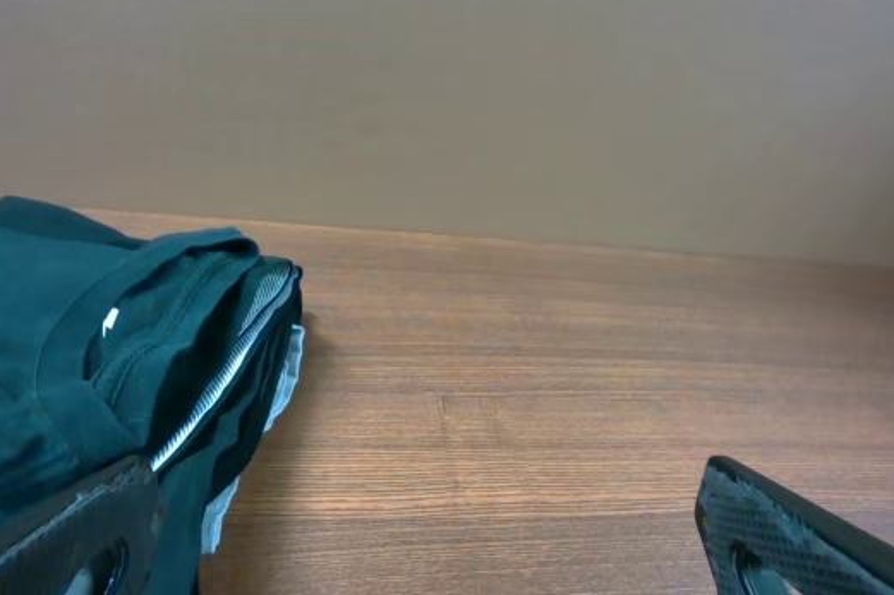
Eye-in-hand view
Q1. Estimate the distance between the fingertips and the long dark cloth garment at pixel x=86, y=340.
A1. 22.8 cm

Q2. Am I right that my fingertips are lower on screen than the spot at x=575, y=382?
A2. yes

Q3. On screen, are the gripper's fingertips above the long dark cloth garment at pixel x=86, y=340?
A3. no

